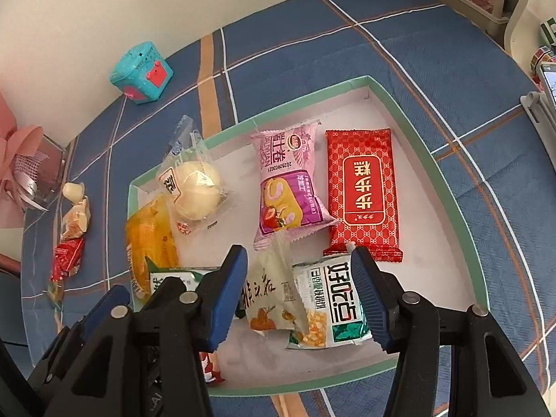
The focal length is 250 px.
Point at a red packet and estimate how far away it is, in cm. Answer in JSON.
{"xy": [363, 200], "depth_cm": 18.6}
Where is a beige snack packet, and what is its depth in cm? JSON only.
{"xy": [272, 299], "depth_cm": 14.3}
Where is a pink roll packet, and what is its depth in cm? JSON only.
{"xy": [290, 204], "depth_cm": 17.4}
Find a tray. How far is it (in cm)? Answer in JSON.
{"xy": [441, 265], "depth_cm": 16.0}
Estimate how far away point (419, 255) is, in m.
0.169
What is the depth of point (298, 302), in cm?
13.4
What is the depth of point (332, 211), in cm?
18.8
